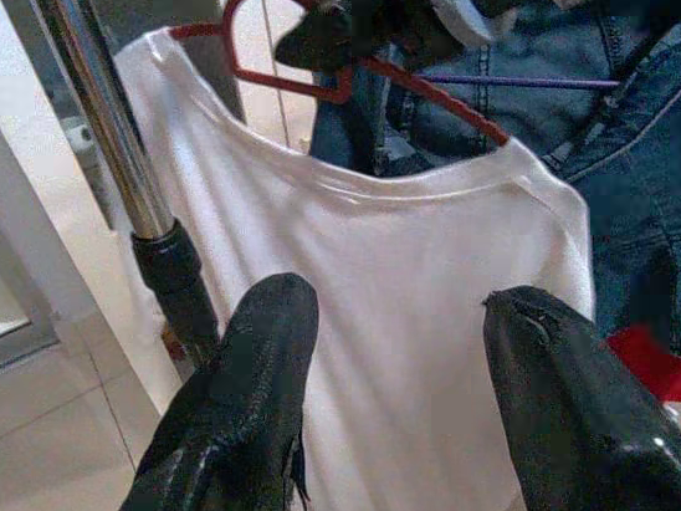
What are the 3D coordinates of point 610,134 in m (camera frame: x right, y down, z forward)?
(0.191, -0.085, 0.353)

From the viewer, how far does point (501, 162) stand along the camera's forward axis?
0.277 meters

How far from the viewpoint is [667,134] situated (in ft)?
1.093

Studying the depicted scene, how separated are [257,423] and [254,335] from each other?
1.5 cm

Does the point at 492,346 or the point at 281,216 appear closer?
the point at 492,346

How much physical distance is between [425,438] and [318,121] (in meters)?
0.273

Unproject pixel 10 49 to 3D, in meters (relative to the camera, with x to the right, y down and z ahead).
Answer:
(-0.378, -0.236, 0.591)

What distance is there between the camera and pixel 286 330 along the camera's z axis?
3.11 inches

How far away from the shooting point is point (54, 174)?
69.5cm

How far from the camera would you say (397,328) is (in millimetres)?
350

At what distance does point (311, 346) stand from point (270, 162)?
0.797ft

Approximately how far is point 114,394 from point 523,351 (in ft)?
3.992

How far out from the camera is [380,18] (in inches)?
8.20

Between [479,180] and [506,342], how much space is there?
21.0 cm

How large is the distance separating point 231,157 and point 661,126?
0.942 ft

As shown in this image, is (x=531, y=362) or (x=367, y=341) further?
(x=367, y=341)

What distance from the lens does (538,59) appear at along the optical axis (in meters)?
0.378

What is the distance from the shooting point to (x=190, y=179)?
337 mm

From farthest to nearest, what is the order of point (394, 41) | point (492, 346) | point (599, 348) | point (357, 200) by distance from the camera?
point (357, 200) > point (394, 41) > point (492, 346) > point (599, 348)

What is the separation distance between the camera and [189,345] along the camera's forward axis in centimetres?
29.6

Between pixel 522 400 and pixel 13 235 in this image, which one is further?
pixel 13 235

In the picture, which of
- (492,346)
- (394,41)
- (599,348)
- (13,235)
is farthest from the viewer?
(13,235)

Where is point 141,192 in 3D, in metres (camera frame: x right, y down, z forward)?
(-0.090, -0.028, 0.231)
